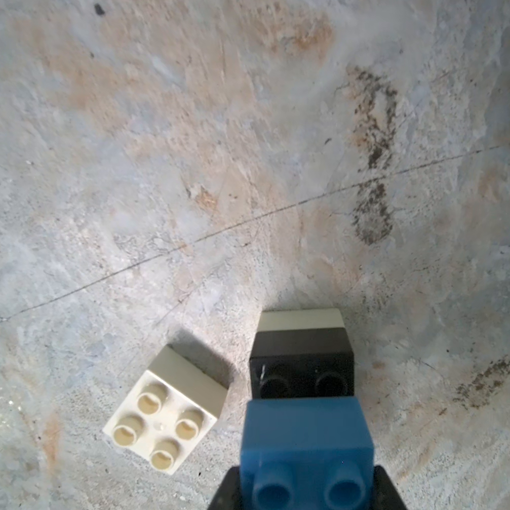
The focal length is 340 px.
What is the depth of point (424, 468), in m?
0.162
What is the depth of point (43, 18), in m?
0.107
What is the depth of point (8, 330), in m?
0.135
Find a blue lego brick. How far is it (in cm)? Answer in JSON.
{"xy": [307, 441], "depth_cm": 8.2}
